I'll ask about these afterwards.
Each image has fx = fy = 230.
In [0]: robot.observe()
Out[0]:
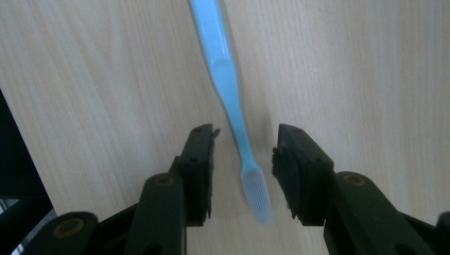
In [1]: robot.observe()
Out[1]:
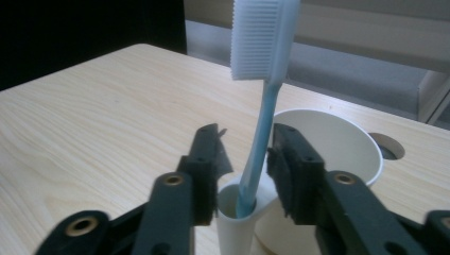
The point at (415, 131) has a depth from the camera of 31 cm.
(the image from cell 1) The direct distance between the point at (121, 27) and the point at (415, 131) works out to 125 cm.
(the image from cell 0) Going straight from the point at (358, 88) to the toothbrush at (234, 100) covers 7 cm.
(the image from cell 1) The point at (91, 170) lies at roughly 26 cm from the camera.
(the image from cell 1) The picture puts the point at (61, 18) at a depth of 93 cm.
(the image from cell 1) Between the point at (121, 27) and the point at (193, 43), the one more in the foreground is the point at (121, 27).
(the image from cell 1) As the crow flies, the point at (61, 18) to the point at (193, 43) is 157 cm.
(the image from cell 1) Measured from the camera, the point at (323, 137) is 18 cm away.
